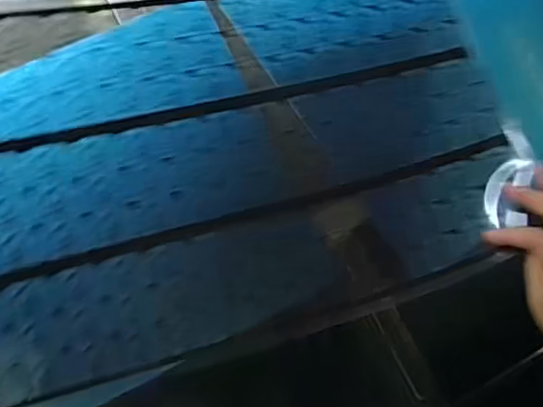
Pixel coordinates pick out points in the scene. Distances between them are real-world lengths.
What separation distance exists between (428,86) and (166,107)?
26.4 cm

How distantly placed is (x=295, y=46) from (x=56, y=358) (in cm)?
36.2

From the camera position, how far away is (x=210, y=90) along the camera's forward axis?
585 mm

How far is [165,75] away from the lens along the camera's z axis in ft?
1.859

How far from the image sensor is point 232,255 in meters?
0.567

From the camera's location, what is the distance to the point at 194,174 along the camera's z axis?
1.867 ft

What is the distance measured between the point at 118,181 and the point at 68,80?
0.099 metres

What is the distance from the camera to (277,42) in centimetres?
59.3

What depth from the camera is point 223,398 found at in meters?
1.095

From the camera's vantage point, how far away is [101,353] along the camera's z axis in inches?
21.63

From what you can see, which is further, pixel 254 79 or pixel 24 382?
pixel 254 79

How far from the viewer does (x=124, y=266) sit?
0.561 meters

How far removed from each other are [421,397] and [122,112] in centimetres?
87.4

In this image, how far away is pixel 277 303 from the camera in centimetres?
56.1

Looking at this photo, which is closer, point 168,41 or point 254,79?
point 168,41

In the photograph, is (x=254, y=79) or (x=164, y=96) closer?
(x=164, y=96)

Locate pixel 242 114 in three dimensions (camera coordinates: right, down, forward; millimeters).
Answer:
(-27, -88, 576)

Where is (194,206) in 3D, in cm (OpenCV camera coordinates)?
(-7.0, 0.1, 57.1)

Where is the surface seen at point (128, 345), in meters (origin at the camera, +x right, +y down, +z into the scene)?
(-0.122, 0.121, 0.547)

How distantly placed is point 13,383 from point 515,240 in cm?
44.1

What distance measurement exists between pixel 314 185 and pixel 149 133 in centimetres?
16.3
